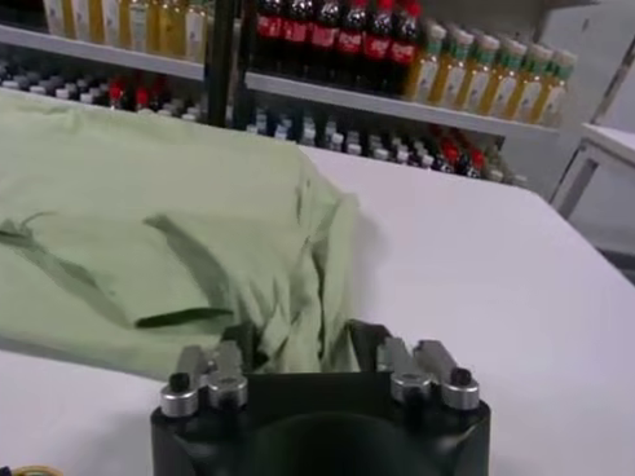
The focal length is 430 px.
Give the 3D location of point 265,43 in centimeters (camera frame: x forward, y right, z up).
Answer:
(112.1, -13.7, 51.0)

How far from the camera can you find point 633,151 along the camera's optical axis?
89.6cm

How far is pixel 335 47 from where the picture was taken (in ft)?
3.72

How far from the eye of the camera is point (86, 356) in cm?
19.2

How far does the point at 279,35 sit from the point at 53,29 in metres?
0.59

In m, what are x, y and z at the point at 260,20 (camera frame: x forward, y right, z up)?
(1.090, -0.147, 0.556)

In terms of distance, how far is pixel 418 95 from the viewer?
3.889 feet

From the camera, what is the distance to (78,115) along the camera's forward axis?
1.413 ft

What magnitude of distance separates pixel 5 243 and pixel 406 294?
0.26 m

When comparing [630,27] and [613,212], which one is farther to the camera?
[613,212]

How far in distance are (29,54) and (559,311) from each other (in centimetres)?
161.9

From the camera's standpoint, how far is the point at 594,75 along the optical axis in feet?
3.73

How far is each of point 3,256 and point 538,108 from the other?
1.30 meters

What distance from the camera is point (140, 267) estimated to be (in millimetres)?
245

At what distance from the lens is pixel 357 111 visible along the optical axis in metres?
1.44

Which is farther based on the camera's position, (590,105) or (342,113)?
(342,113)

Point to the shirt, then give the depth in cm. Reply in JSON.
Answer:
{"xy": [136, 220], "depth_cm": 29.8}

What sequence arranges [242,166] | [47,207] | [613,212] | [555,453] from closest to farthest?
[555,453], [47,207], [242,166], [613,212]
